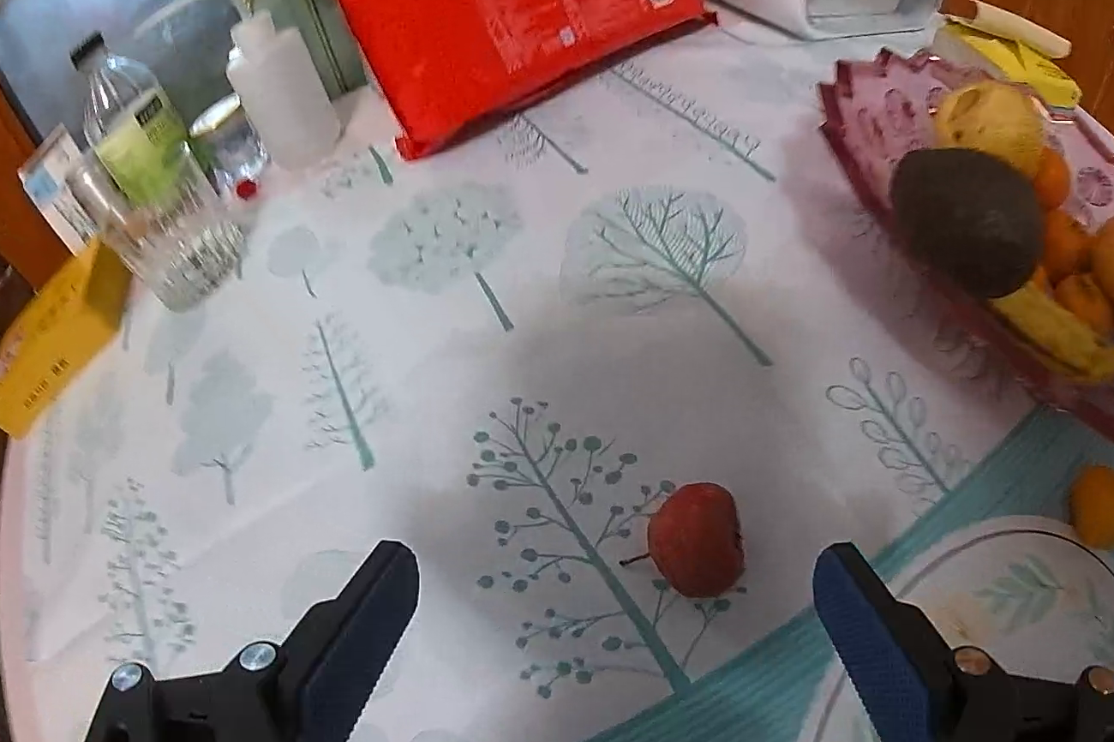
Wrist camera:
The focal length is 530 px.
To drag a cursor across this photo from the squeeze bottle located at <279, 82> to the small red apple located at <695, 538>, which way would you move the mouse, left or right?
Answer: Right
If the small red apple located at <695, 538> were stacked directly on top of the squeeze bottle located at <279, 82>, which way would the small red apple located at <695, 538> have to shift sideways in the image: right or left?
Answer: Left
